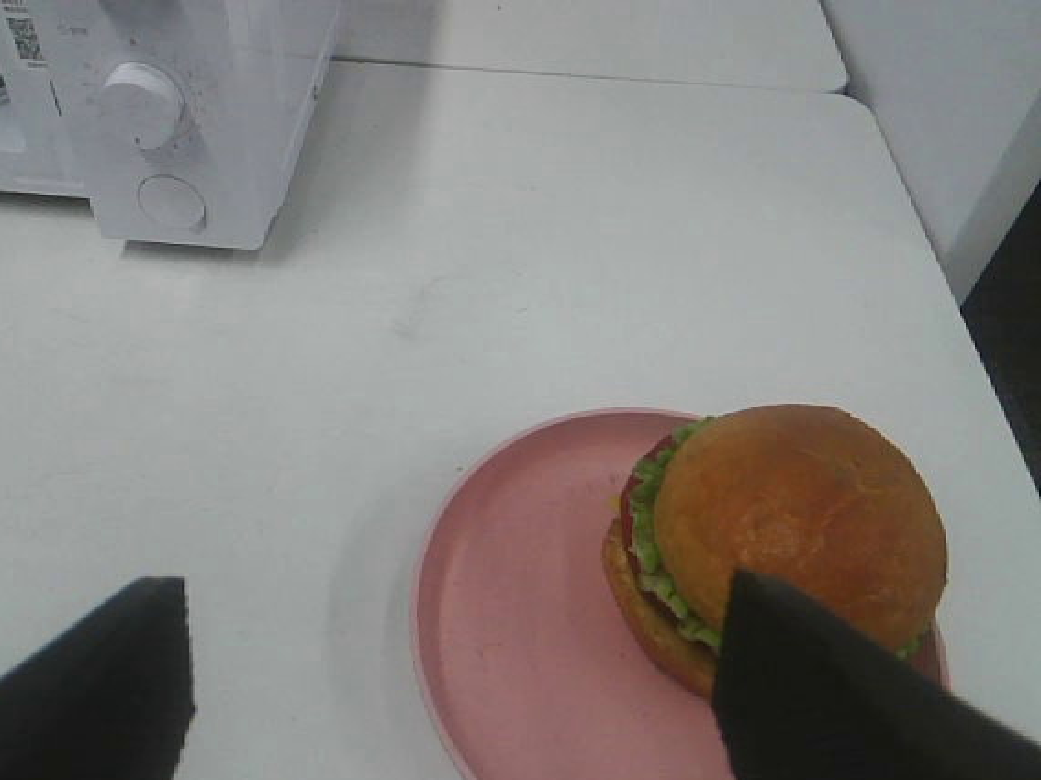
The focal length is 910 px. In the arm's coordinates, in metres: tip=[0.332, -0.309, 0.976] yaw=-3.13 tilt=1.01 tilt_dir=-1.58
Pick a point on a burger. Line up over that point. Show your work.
Burger: at (777, 529)
Going straight down, the gripper lands: below the image
Error right in the image: about 0.116 m
Error up in the image: about 0.102 m
Image right, in the arm's axes = (cos(yaw), sin(yaw)) = (cos(-3.13), sin(-3.13)) = (-1.000, -0.012)
Image up, in the arm's axes = (-sin(yaw), cos(yaw)) = (0.012, -1.000)
Move = error right * image right + error up * image up = 0.116 * (-1.000, -0.012) + 0.102 * (0.012, -1.000) = (-0.115, -0.103) m
New position = tip + move = (0.332, -0.309) + (-0.115, -0.103) = (0.217, -0.412) m
Length of the move = sqrt((-0.115)^2 + (-0.103)^2) = 0.154 m
Already lined up (within 0.02 m)? 0.154 >= 0.02, so no
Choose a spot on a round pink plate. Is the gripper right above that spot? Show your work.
Round pink plate: at (527, 643)
Going straight down, the gripper lands: below the image
Error right in the image: about 0.046 m
Error up in the image: about 0.101 m
Image right, in the arm's axes = (cos(yaw), sin(yaw)) = (cos(-3.13), sin(-3.13)) = (-1.000, -0.012)
Image up, in the arm's axes = (-sin(yaw), cos(yaw)) = (0.012, -1.000)
Move = error right * image right + error up * image up = 0.046 * (-1.000, -0.012) + 0.101 * (0.012, -1.000) = (-0.045, -0.102) m
New position = tip + move = (0.332, -0.309) + (-0.045, -0.102) = (0.287, -0.411) m
Length of the move = sqrt((-0.045)^2 + (-0.102)^2) = 0.111 m
Lined up (within 0.02 m)? 0.111 >= 0.02, so no
